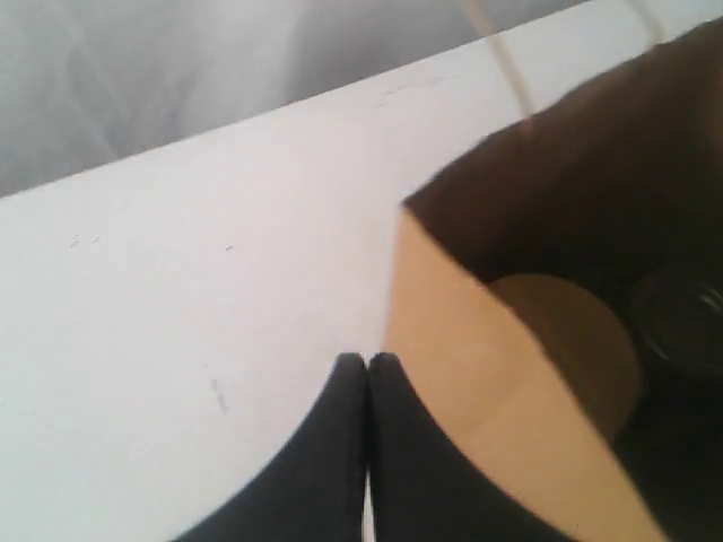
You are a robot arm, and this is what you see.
The point at x=190, y=183: less than 0.2 m from camera?
(1) Yes
(2) No
(2) No
Give me the range from the camera to the point at x=336, y=403.
(1) 0.178 m
(2) 0.093 m
(2) 0.093 m
is the point at x=382, y=424 closer than 0.2 m to the camera
(1) Yes
(2) No
(1) Yes
Is the point at x=231, y=199 out past 0.31 m from the camera?
(1) Yes
(2) No
(1) Yes
From the camera, how far is the point at x=454, y=42?
(1) 0.701 m
(2) 1.472 m
(1) 0.701 m
Which one is closer up, the point at x=336, y=191 or the point at x=139, y=514?
(1) the point at x=336, y=191
(2) the point at x=139, y=514
(2) the point at x=139, y=514
If I drew a straight line from the point at x=231, y=199 to the point at x=382, y=424, how long would it be?
(1) 0.468 m
(2) 0.304 m
(1) 0.468 m
